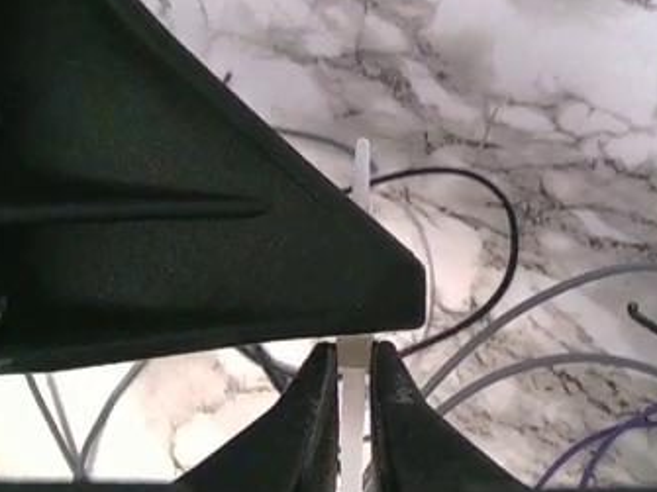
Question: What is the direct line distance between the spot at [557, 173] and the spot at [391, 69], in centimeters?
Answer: 7.8 cm.

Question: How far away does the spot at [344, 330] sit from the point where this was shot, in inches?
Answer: 5.4 in.

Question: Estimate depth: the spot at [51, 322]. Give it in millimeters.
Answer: 125 mm.

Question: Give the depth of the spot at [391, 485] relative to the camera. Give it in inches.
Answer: 3.2 in.

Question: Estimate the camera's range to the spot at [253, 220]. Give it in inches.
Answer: 5.2 in.

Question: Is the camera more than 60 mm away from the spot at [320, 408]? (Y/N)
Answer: Y.

